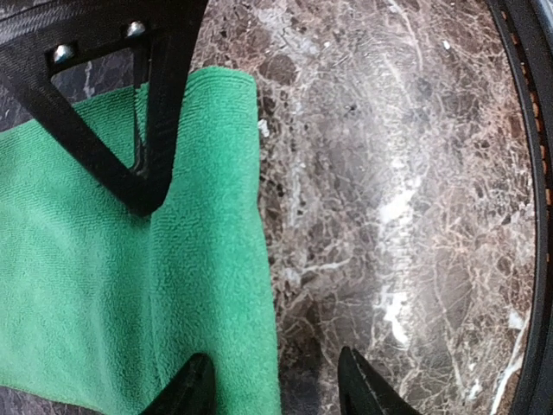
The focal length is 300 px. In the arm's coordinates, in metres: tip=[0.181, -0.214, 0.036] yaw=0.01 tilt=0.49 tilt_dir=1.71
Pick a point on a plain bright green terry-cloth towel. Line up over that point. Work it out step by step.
Plain bright green terry-cloth towel: pixel (112, 294)
Where the gripper would land: (276, 364)
Offset right in the picture ≈ -0.066 m
Offset up in the picture ≈ 0.022 m
Picture right, in the arm's axes = (cos(yaw), sin(yaw)) = (cos(0.01), sin(0.01)) = (1.000, 0.010)
Picture up, in the arm's axes = (-sin(yaw), cos(yaw)) = (-0.010, 1.000)
Move = offset right · picture right + offset up · picture up = -0.066 · (1.000, 0.010) + 0.022 · (-0.010, 1.000) = (-0.066, 0.021) m
Goal = tip + move = (0.181, -0.214) + (-0.066, 0.021) = (0.115, -0.193) m
Length of the move = √((-0.066)² + 0.021²) = 0.069 m
Lined up to begin with (within 0.02 m)? 0.069 ≥ 0.02, so no
